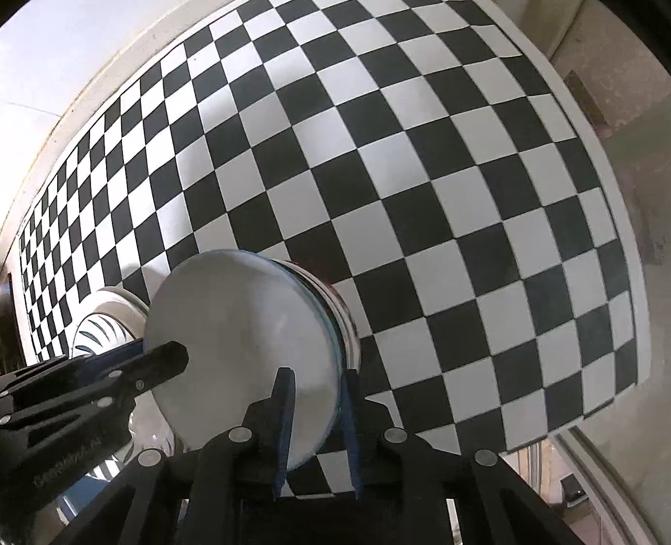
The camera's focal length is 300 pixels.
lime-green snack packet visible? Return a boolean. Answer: false
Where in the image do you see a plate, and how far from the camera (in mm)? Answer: (x=100, y=322), 232mm
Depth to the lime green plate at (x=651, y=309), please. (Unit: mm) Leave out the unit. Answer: not visible
